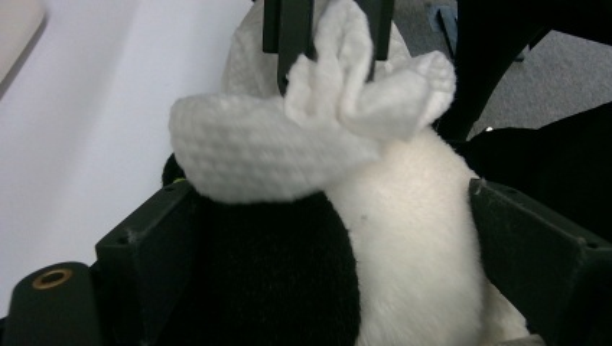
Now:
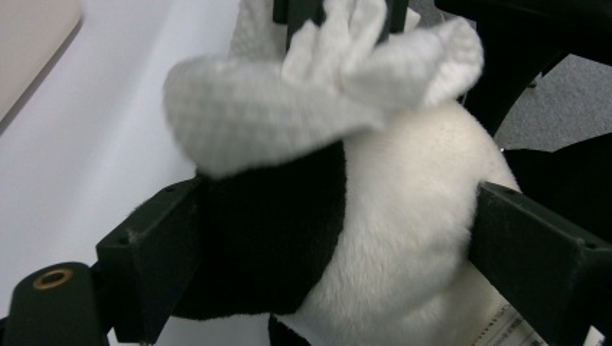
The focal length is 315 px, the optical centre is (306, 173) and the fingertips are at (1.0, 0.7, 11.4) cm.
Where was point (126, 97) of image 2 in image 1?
[100, 96]
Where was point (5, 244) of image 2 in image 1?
out of view
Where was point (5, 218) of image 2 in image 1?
out of view
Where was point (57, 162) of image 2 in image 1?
[37, 161]
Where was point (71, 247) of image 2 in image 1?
[61, 242]
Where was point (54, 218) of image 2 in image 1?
[40, 215]
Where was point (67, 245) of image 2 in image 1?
[56, 241]
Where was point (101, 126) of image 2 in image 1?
[78, 125]
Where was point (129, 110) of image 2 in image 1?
[105, 108]
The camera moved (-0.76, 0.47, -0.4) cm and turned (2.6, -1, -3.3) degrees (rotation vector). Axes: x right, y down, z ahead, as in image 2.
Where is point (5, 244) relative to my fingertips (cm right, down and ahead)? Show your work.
Match in image 1: out of view, so can't triangulate
Depth by eye ≈ 21.3 cm
Right of the camera ≈ -20.6 cm
Down from the camera ≈ 4.9 cm
Offset = (right, down, depth) - fingertips = (-20.6, 4.9, 21.3) - (1.0, 0.7, 11.4) = (-21.6, 4.2, 9.9) cm
Between the fingers? no
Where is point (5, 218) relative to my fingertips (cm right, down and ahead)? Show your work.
Match in image 1: out of view, so can't triangulate
Depth by eye ≈ 22.1 cm
Right of the camera ≈ -21.4 cm
Down from the camera ≈ 3.2 cm
Offset = (right, down, depth) - fingertips = (-21.4, 3.2, 22.1) - (1.0, 0.7, 11.4) = (-22.4, 2.5, 10.7) cm
Between the fingers? no
